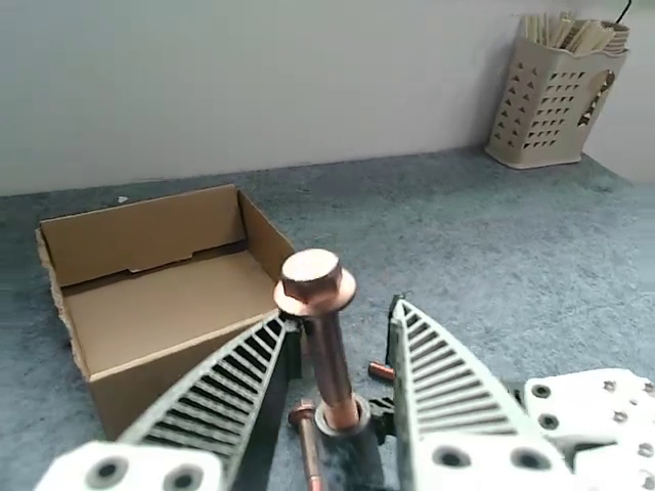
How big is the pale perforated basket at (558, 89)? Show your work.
Physical size ≈ 14.9 cm
Edges: (537, 166), (570, 54)
Size in the image = √((570 - 537)² + (166 - 54)²) = 117 px
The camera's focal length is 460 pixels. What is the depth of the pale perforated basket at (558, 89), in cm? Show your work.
Depth = focal length × physical size / size in the image = 460 × 14.9 / 117 = 58.6 cm
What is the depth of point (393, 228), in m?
0.477
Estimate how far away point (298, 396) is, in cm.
30.0
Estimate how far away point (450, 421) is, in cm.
8.9
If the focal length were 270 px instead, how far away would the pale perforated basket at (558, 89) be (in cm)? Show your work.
Depth = focal length × physical size / size in the image = 270 × 14.9 / 117 = 34.4 cm
